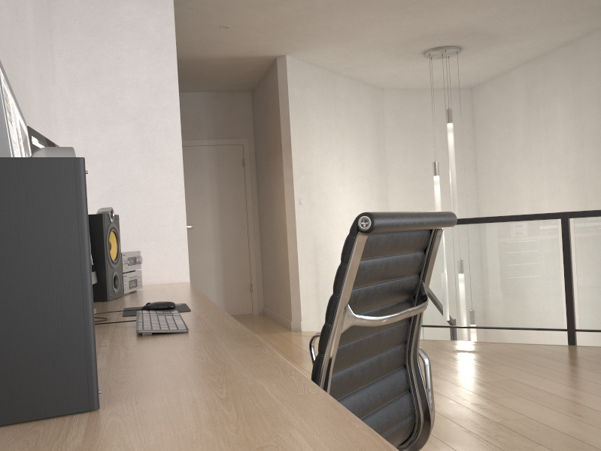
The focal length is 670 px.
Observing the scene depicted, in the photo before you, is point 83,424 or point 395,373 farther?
point 395,373

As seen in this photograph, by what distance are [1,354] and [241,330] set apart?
760mm

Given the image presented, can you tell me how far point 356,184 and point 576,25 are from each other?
9.03ft

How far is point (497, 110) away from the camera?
8.18 metres

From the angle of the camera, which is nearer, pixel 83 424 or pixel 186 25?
pixel 83 424

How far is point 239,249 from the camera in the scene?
26.2 feet

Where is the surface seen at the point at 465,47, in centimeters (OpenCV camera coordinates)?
(164, -176, 672)

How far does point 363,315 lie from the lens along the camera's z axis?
1.26 m

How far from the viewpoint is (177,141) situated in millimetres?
3324

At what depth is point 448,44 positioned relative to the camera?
257 inches

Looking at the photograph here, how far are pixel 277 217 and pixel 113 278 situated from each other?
444cm

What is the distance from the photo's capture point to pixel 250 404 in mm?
841

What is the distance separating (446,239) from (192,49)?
2.85 m

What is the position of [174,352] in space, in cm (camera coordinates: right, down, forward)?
(-24, 24, 126)

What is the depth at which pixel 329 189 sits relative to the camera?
7.14 m

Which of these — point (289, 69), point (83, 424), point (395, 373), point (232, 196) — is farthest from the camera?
point (232, 196)

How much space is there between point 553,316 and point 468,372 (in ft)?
3.95

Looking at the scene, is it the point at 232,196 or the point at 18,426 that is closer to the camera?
the point at 18,426

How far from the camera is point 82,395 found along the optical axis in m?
0.84

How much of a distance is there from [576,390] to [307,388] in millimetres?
3287

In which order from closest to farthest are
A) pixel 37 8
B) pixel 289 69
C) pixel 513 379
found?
pixel 37 8
pixel 513 379
pixel 289 69

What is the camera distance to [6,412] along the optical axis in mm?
793

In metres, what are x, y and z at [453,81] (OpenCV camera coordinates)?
(1.88, -1.76, 8.28)
